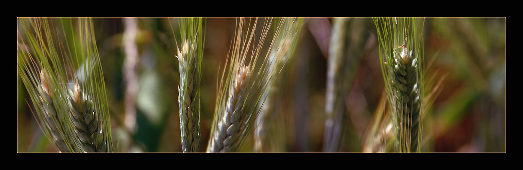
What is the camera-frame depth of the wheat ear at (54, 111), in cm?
64.7
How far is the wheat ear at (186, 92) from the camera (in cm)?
64.0
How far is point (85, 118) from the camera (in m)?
0.64
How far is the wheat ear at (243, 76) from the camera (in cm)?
65.0
